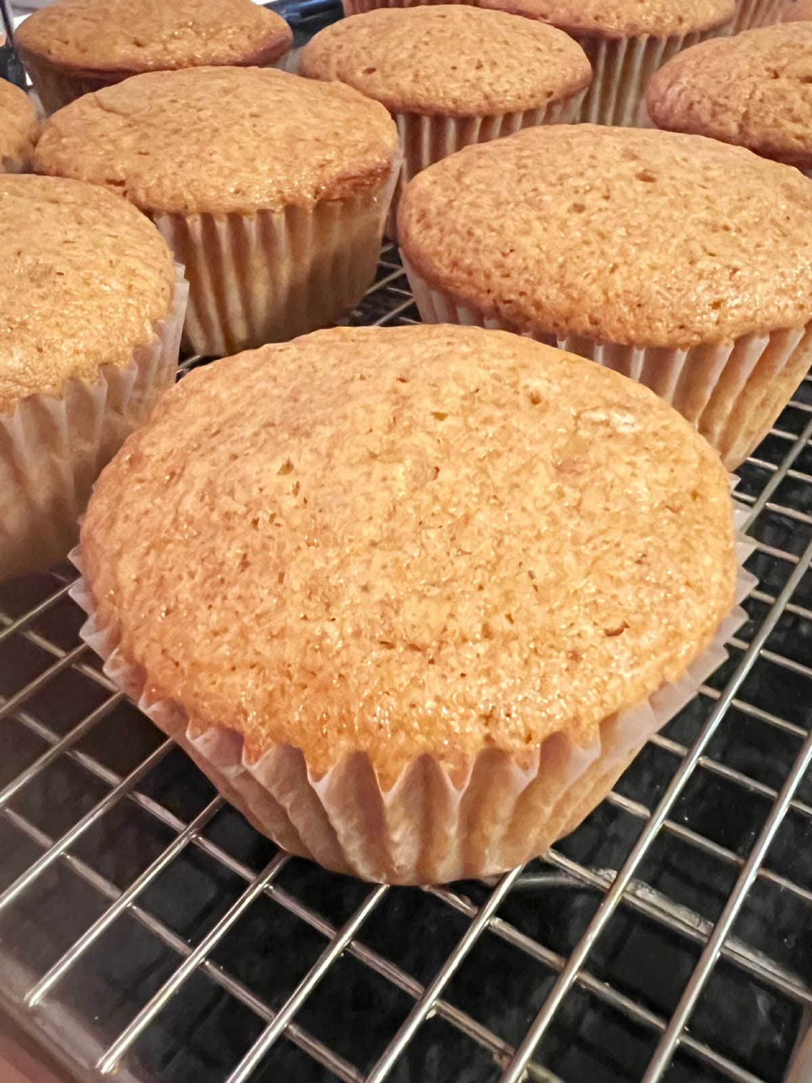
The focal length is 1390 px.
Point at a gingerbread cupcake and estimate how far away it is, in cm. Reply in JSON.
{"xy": [411, 591], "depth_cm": 14.2}
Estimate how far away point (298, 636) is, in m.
0.140
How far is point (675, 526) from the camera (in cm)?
14.8
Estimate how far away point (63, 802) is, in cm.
16.6
